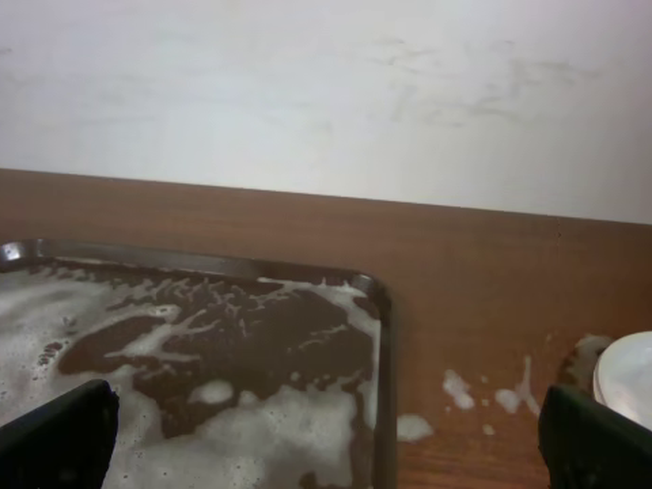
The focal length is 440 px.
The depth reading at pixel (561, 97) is 53 centimetres.
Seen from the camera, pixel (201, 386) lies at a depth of 32 centimetres.
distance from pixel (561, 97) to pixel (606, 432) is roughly 56 centimetres
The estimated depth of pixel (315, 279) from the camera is 44 centimetres.
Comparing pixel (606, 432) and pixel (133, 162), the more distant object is pixel (133, 162).
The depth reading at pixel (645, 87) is 52 centimetres.
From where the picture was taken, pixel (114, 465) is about 26 centimetres away.
